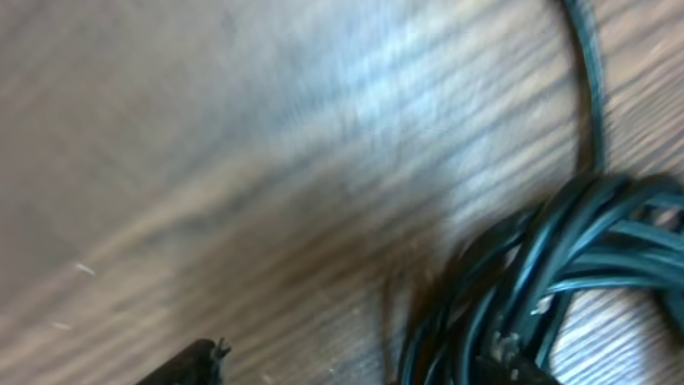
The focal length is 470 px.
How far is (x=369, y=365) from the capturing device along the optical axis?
145 millimetres

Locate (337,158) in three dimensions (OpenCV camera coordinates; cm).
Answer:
(-0.1, -1.0, 14.4)

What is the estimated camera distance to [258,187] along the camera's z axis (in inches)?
5.74

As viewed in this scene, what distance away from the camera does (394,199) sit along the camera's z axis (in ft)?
0.471

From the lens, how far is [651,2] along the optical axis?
0.138 m

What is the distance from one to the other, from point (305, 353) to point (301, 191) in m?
0.050

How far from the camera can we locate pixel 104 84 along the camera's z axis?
0.486ft

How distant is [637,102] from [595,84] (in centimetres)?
1.4

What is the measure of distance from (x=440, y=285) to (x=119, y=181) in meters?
0.104

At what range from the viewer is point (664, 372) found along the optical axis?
139 mm

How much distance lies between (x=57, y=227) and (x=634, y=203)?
0.174 m

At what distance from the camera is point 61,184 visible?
0.490 ft

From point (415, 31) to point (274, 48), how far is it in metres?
0.043

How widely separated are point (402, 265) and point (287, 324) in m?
0.040

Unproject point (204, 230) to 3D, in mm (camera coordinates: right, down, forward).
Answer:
(-42, 12, 147)

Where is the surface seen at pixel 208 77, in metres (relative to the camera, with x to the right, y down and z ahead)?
(-0.041, -0.035, 0.146)

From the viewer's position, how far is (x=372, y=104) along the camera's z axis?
143 millimetres

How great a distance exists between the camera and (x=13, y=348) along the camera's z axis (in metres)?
0.151
